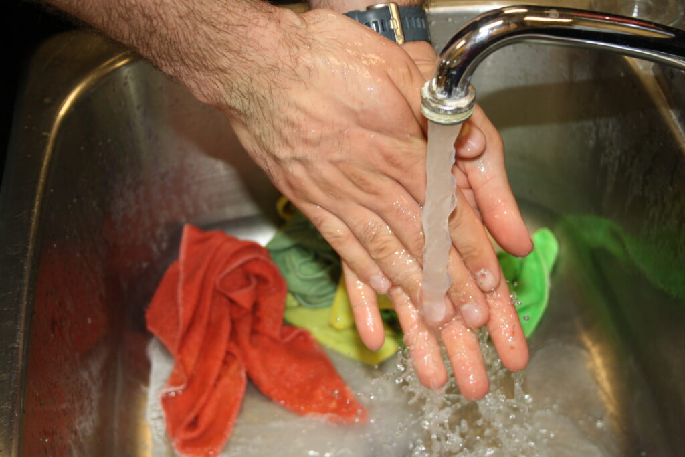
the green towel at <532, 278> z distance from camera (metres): 0.592
